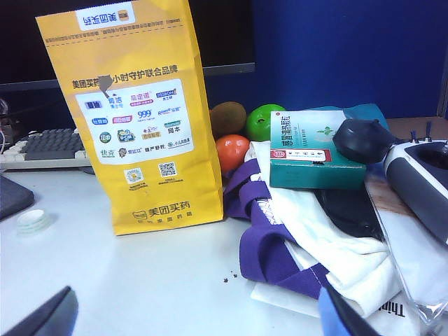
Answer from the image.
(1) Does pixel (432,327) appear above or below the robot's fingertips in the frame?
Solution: below
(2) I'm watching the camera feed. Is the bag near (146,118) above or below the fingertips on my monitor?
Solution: above
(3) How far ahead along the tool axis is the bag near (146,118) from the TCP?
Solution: 266 mm
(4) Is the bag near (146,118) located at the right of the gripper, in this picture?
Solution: no
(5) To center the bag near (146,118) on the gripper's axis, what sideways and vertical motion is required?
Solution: 87 mm left, 57 mm down
